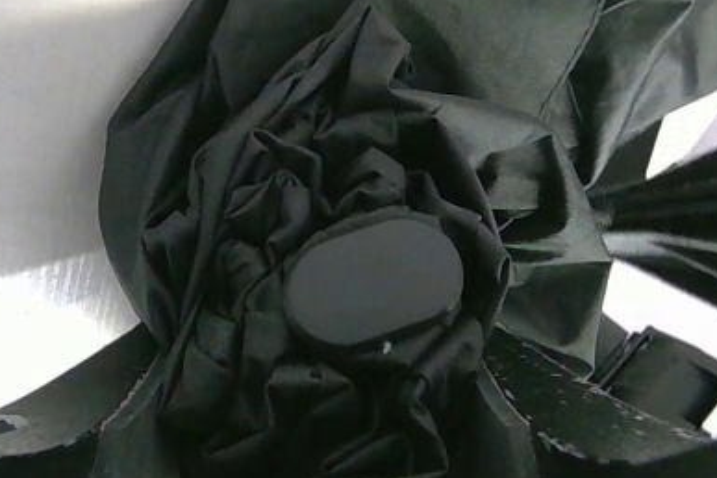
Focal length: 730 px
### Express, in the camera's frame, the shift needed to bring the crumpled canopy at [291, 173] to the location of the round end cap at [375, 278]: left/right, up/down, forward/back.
Right by 1.1 cm, down by 1.4 cm and back by 0.7 cm

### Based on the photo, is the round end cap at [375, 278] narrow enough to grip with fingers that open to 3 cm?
Yes

